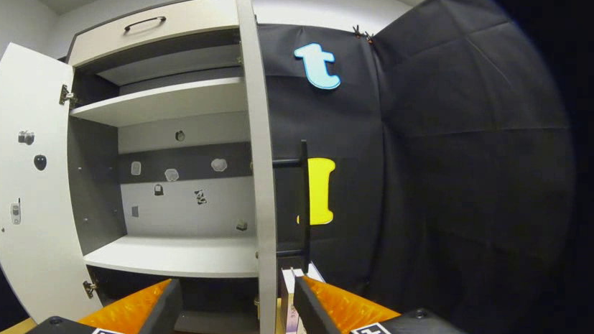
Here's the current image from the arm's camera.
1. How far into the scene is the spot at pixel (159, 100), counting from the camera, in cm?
46.3cm
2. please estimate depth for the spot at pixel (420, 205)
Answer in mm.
786mm
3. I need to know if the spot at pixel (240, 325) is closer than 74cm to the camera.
Yep
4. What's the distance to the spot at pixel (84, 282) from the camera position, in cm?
31.5cm
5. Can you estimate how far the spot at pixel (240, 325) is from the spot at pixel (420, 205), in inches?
29.7in
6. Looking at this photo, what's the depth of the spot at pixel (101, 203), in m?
0.480m
